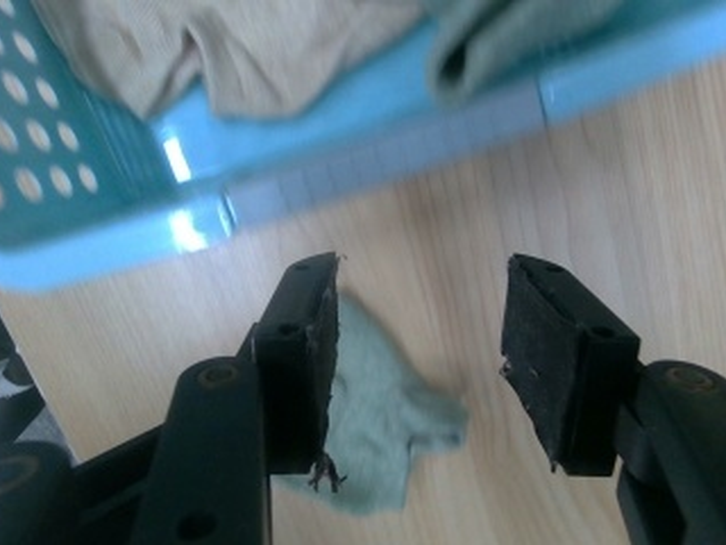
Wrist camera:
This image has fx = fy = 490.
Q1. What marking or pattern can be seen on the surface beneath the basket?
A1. It has a streaky wood grain.

Q2. Would you say the green cloth at (389, 414) sits under 40 cm away from the camera?
A2. yes

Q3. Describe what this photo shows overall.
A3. A black two-jaw gripper is over a light wooden surface, with a pale green cloth lying below it. Along the top is a blue plastic basket holding a beige cloth and a grey-green cloth. Part of something dark with pale shapes shows at the left edge.

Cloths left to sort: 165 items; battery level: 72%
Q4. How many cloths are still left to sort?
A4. There are 165 items left to sort.

Q5. Let me check the distance from the green cloth at (389, 414) to the spot at (164, 214).
A5. Best guess: 13.8 cm.

Q6. Is the spot at (30, 221) more in the foreground than the spot at (427, 373)?
A6. yes

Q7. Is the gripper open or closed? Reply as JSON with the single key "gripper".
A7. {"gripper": "open"}

